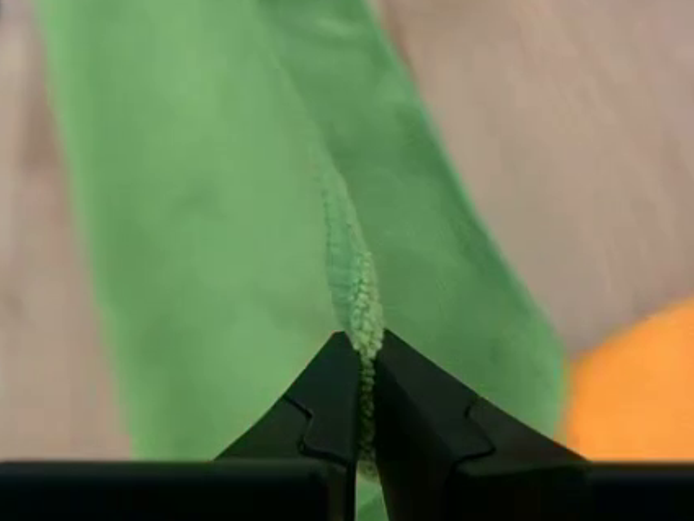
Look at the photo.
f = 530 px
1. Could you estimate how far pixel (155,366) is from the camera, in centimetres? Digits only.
19.1
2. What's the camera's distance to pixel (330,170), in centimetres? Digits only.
20.5
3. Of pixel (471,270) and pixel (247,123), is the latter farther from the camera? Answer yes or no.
yes
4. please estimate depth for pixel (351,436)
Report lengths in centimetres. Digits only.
6.6
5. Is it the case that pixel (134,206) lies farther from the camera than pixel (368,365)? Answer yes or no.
yes
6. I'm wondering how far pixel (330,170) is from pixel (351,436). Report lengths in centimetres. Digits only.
15.0
